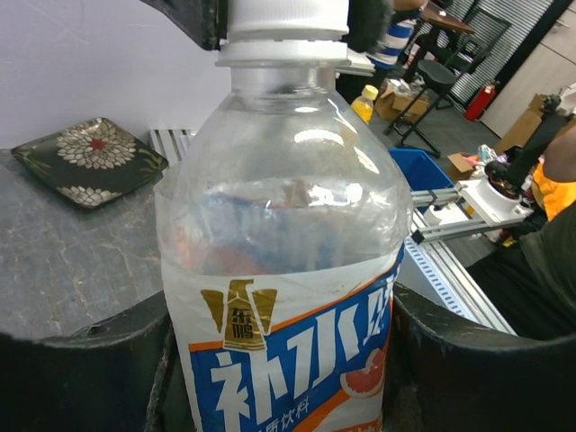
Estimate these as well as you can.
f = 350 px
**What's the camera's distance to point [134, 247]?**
I'd estimate 569 mm.

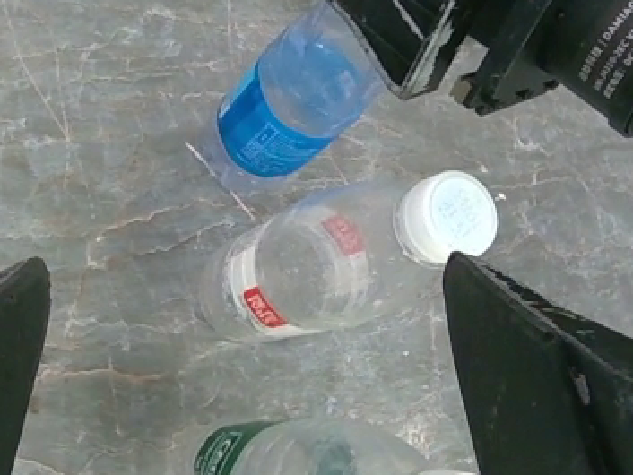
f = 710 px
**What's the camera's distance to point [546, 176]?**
I'd estimate 588 mm.

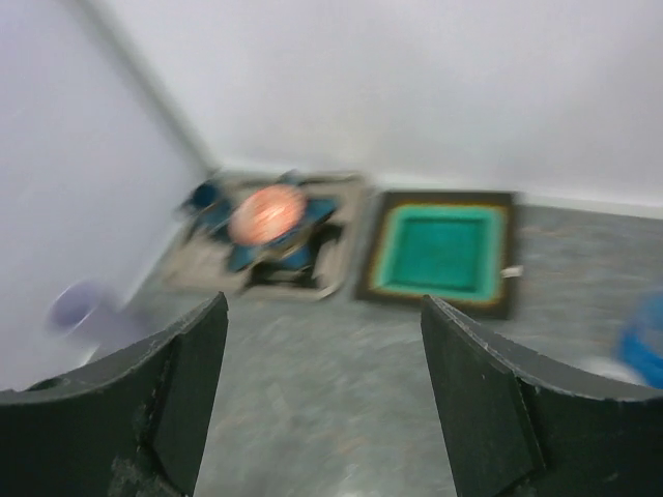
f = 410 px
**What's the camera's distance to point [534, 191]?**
I'd estimate 598 mm.

